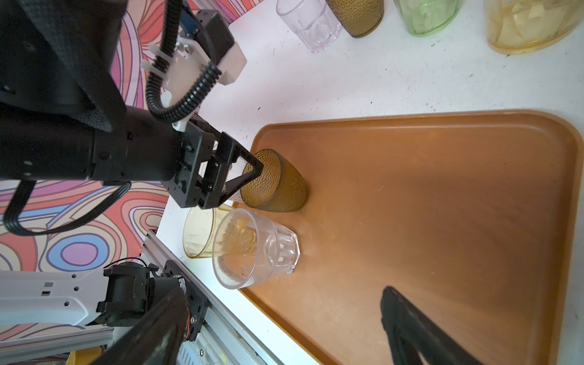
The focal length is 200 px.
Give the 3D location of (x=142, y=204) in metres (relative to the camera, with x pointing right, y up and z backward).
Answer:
(-0.429, -0.067, -0.639)

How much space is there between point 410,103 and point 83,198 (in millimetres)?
752

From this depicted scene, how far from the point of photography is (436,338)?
6.3 cm

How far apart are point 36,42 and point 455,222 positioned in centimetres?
29.3

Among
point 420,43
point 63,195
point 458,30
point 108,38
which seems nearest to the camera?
point 108,38

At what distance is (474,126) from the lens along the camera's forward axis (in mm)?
197

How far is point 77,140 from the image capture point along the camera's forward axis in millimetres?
126

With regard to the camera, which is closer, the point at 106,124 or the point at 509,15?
the point at 106,124

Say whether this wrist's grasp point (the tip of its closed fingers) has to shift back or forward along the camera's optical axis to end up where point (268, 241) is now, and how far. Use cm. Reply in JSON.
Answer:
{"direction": "forward", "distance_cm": 13.3}

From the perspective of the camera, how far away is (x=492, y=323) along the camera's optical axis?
0.157 m

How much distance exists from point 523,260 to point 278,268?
212 mm

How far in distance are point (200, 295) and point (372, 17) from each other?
1.691ft

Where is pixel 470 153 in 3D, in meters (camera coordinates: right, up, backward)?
(0.180, 0.025, -0.193)

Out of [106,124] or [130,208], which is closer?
[106,124]

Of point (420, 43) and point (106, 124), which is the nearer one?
point (106, 124)

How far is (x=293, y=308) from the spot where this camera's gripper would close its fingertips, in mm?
198

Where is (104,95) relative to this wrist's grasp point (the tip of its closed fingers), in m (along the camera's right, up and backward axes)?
(-0.094, 0.094, -0.017)

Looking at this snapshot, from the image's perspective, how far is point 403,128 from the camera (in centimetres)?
23.9

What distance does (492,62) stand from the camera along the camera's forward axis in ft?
0.672

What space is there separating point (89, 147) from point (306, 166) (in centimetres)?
24.5

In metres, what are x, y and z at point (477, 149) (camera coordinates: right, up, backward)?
(0.185, 0.028, -0.191)

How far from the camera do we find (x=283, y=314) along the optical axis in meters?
0.271

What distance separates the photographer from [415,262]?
0.197 meters

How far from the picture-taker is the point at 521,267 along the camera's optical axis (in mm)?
156

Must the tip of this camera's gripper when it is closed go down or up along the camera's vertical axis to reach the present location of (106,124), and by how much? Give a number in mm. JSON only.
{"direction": "up", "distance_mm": 84}

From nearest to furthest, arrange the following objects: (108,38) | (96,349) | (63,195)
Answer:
(108,38), (63,195), (96,349)

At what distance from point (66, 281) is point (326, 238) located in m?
0.367
